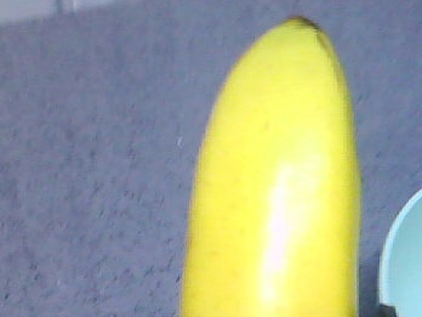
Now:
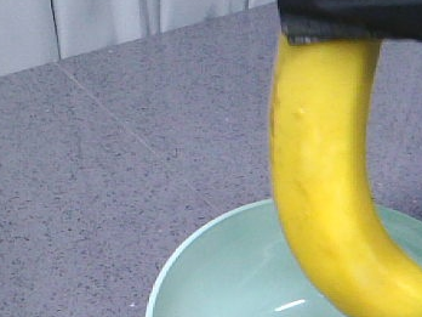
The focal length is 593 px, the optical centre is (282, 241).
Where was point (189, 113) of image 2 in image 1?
[379, 56]
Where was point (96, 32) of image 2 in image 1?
out of view
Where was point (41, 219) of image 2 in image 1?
hidden
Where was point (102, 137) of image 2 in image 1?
hidden
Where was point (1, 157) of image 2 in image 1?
[194, 80]
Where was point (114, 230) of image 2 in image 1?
hidden
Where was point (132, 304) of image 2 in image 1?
hidden
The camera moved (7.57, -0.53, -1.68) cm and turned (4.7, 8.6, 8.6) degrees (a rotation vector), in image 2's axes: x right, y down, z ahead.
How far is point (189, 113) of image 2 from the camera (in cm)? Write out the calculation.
Match in image 1: (379, 56)
Lens distortion: small
Without the rotation = (379, 56) rotated by (-4.7, -8.6, -8.6) degrees = (264, 104)
Parallax in x = 264 - 189 = 75 px
Pixels from centre = 264 - 282 = -18 px
Depth = (focal length * move right - pixels from centre * move ahead) / parallax = (593 * 7.57 - (-18) * (-1.68)) / 75 = (4489.01 - 30.24) / 75 = 4458.77 / 75 = 59.5 cm
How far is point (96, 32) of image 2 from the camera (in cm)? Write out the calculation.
Match in image 1: out of view, so can't triangulate
Depth by eye ~ 66.6 cm
